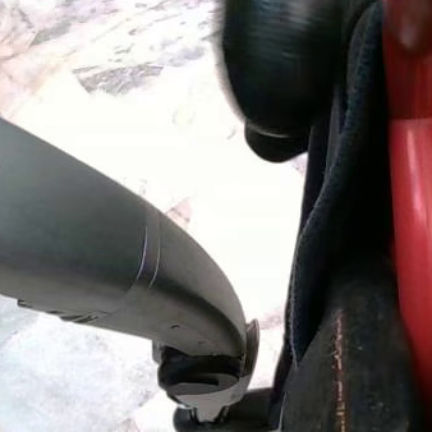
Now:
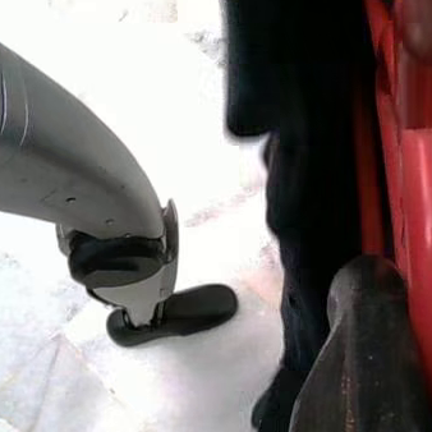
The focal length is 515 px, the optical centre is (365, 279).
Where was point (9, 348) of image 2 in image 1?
[83, 426]
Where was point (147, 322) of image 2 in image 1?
[211, 420]
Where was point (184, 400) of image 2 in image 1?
out of view
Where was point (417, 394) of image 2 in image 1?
on the gripper
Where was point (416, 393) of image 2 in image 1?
on the gripper
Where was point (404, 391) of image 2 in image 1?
on the gripper
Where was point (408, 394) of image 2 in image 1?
on the gripper
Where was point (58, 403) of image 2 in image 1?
out of view
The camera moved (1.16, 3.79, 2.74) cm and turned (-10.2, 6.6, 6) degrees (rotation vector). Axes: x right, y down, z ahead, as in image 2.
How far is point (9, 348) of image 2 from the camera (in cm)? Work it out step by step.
Match in image 1: (83, 426)
Lens distortion: too large to triangulate
Depth by eye ≈ 74.3 cm
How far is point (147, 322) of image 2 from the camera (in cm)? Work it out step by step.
Match in image 1: (211, 420)
Lens distortion: small
With the camera's turn undone = (211, 420) rotated by (10.2, -6.6, -6) degrees = (162, 347)
Parallax in y = 347 - 322 = 25 px
Pixels from centre = 347 - 279 = 68 px
Depth = (focal length * move down - pixels from centre * move ahead) / parallax = (515 * 3.79 - 68 * 2.74) / 25 = (1951.85 - 186.32) / 25 = 1765.53 / 25 = 70.6 cm
